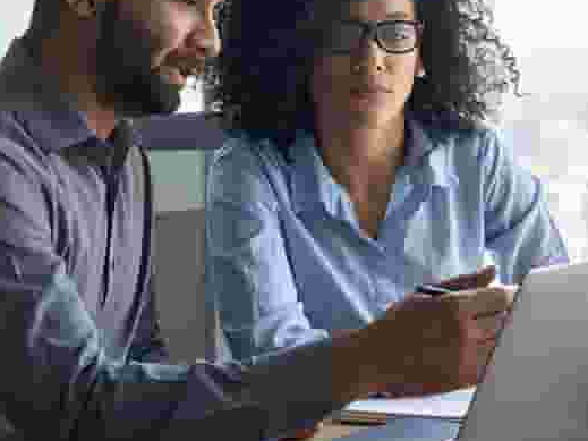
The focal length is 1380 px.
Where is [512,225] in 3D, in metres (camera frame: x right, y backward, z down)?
(0.39, -2.47, 0.01)

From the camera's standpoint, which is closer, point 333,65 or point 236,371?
point 236,371

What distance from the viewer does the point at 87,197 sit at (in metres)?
1.76

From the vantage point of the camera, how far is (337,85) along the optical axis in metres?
2.40

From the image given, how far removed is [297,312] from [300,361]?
29.6 inches

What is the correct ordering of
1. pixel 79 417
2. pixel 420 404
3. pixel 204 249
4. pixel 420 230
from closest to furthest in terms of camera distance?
pixel 79 417 < pixel 420 404 < pixel 420 230 < pixel 204 249

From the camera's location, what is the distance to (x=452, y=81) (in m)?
2.63

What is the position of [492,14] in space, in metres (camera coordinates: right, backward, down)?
(0.41, -2.85, -0.43)

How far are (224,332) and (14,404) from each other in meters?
0.78

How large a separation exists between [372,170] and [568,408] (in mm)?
1035

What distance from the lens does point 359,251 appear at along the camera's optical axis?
234 cm

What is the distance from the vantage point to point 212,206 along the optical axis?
229 centimetres

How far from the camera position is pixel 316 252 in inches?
90.5

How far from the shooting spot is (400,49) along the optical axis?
7.78 feet

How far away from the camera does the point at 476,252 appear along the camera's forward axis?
2450mm

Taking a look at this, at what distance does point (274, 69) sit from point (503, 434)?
1.34 meters

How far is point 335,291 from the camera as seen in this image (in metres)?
2.29

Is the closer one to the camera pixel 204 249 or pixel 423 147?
pixel 423 147

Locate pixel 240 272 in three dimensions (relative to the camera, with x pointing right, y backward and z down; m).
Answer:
(-0.08, -2.15, 0.08)

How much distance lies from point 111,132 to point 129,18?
180 millimetres

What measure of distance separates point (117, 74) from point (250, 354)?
0.54m

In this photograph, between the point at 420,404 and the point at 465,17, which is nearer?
the point at 420,404

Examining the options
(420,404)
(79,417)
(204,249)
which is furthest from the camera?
(204,249)
